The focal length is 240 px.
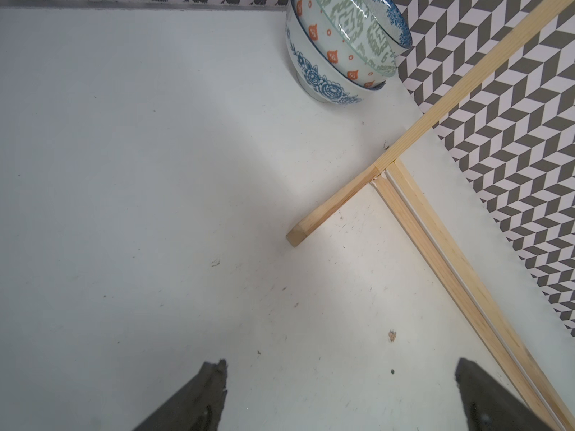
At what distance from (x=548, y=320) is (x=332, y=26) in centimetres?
61.8

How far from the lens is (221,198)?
0.204 m

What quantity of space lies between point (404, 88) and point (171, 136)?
0.419 metres

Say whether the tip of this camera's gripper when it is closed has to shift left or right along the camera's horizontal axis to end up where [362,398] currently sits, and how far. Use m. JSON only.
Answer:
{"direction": "right", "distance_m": 0.045}

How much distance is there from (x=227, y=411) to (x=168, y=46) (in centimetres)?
27.7

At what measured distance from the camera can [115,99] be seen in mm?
204

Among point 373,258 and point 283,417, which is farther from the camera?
point 373,258

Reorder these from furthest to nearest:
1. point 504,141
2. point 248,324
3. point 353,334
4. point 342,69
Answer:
point 504,141, point 342,69, point 353,334, point 248,324

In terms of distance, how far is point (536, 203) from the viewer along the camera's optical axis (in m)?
0.370

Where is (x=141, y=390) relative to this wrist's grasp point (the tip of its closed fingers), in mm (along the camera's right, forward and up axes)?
(-94, 49, -32)

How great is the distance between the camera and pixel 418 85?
0.423m

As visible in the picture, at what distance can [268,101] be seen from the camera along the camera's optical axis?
0.271 m

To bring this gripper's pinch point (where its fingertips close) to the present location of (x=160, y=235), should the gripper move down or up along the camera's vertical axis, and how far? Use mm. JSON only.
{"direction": "up", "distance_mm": 43}

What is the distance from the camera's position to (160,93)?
22.2cm

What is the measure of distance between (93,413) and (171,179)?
0.431 ft

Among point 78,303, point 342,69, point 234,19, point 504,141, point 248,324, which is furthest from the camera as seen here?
point 504,141

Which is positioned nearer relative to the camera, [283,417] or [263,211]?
[283,417]

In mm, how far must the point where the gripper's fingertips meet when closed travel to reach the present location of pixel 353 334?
128

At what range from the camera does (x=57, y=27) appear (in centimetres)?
21.0

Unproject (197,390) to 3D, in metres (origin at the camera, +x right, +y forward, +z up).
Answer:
(-0.027, 0.077, -0.051)

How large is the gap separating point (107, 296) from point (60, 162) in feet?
0.267

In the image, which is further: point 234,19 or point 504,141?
point 504,141

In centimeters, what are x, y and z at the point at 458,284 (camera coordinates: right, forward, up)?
(20.0, 25.0, -7.6)

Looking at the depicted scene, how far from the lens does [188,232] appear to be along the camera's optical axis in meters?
0.182

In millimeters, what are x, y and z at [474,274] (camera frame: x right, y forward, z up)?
(206, 232, -61)

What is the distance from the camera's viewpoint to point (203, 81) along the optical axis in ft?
0.806

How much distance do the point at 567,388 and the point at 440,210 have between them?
0.392 metres
